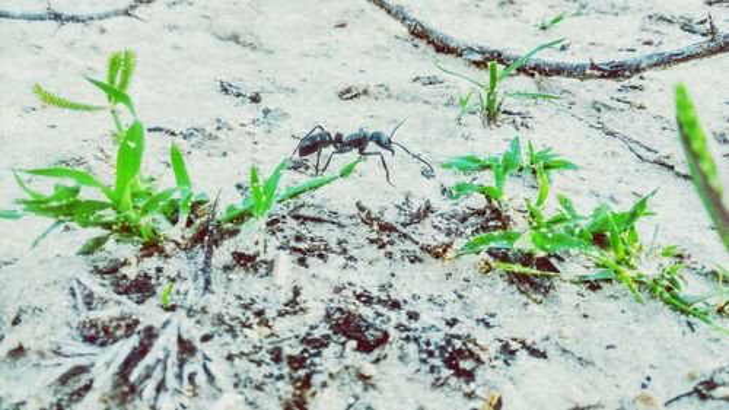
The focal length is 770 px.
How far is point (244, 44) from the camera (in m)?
0.18
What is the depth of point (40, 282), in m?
0.10
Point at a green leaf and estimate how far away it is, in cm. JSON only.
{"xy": [69, 175], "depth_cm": 10.3}
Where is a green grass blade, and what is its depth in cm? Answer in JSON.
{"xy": [129, 158], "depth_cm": 10.4}
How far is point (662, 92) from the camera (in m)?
0.16
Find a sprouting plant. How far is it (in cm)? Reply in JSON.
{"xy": [273, 196], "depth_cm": 11.0}
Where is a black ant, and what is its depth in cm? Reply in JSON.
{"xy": [350, 145], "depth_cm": 13.4}
